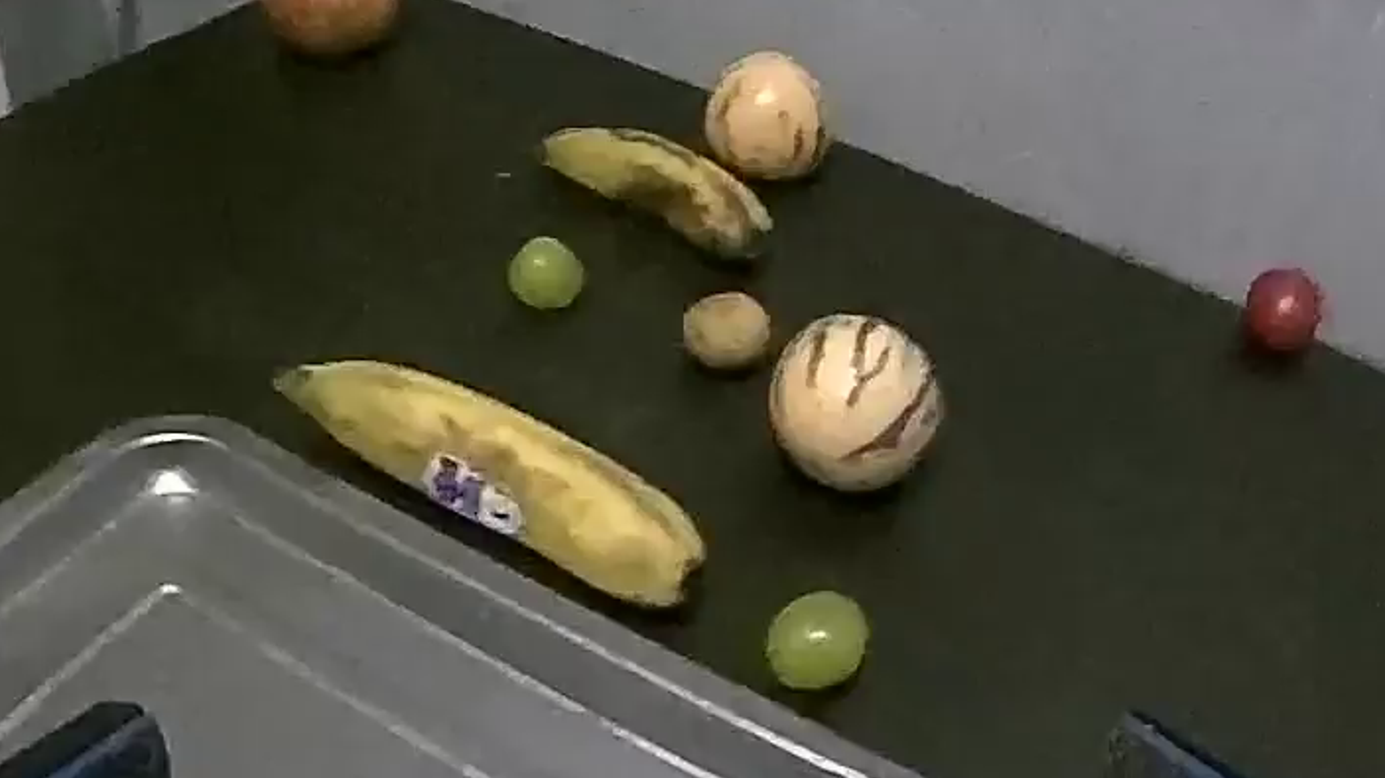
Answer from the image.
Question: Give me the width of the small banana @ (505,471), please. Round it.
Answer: 4 cm.

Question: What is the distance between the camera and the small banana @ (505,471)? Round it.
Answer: 42 cm.

